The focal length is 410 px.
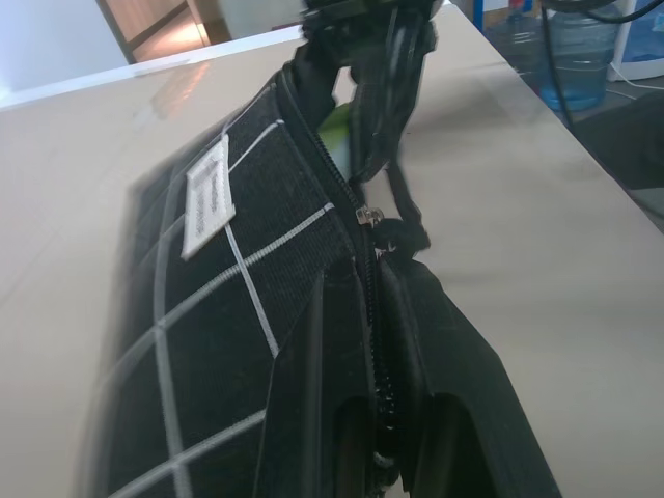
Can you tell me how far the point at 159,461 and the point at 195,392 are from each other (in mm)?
21

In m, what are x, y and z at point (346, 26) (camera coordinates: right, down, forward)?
(0.006, -0.099, 0.179)

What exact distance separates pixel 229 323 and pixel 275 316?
0.061 ft

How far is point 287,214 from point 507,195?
16.2 cm

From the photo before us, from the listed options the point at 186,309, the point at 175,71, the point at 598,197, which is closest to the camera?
the point at 186,309

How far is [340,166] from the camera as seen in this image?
14.5 cm

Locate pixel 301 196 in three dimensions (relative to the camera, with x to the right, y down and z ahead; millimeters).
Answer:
(-9, -16, 123)

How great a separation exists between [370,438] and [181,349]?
3.61 inches

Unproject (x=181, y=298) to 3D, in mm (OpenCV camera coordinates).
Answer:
(-54, 17, 146)

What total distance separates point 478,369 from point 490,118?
0.937ft

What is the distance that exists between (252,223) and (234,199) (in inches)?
0.72

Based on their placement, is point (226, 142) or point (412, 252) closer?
point (412, 252)

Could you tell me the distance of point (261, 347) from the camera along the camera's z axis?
0.112m

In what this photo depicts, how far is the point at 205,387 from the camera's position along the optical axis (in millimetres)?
117

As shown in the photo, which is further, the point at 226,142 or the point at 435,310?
the point at 226,142

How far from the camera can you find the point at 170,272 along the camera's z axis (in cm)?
16.1

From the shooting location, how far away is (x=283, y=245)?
0.396 ft

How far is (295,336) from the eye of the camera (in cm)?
6.9

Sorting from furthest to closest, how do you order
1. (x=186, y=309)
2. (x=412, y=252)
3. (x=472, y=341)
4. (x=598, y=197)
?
1. (x=598, y=197)
2. (x=186, y=309)
3. (x=412, y=252)
4. (x=472, y=341)

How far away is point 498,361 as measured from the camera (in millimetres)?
63

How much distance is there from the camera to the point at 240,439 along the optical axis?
0.103 metres

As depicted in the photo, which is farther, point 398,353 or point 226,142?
point 226,142

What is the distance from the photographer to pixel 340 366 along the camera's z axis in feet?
0.202
